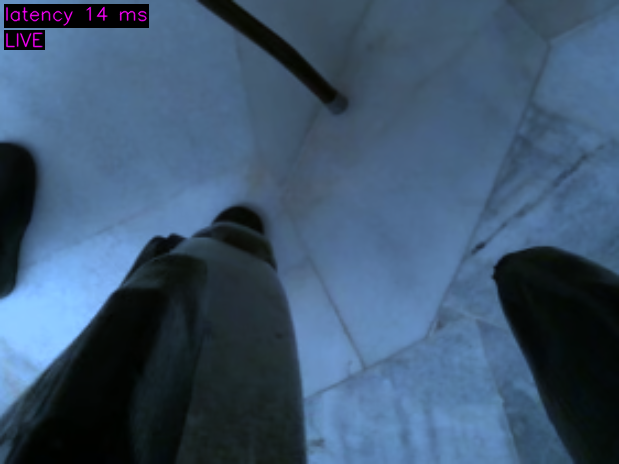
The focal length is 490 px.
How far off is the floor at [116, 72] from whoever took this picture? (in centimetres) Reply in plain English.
The camera's distance to the floor at [116, 72] comes out to 57.1 centimetres.
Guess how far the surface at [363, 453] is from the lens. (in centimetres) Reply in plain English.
From where the picture was taken, the surface at [363, 453] is about 65.7 centimetres away.
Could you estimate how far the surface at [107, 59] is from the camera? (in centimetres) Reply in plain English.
The range from the camera to the surface at [107, 59] is 56.8 centimetres.
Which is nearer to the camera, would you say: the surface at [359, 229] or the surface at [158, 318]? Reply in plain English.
For the surface at [359, 229] versus the surface at [158, 318], closer to the camera is the surface at [158, 318].
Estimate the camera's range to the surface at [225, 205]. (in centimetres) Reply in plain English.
From the look of it, the surface at [225, 205] is 60.2 centimetres from the camera.
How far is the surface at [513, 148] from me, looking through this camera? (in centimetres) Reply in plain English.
The surface at [513, 148] appears at a camera distance of 63.0 centimetres.
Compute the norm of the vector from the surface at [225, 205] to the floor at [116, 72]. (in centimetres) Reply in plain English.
Measured point to point, the surface at [225, 205] and the floor at [116, 72] are 21.0 centimetres apart.
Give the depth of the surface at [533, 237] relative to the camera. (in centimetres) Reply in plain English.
Looking through the camera, the surface at [533, 237] is about 63.5 centimetres away.
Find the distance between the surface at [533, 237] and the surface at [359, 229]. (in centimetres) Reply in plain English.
A straight line from the surface at [533, 237] to the surface at [359, 229] would be 22.7 centimetres long.
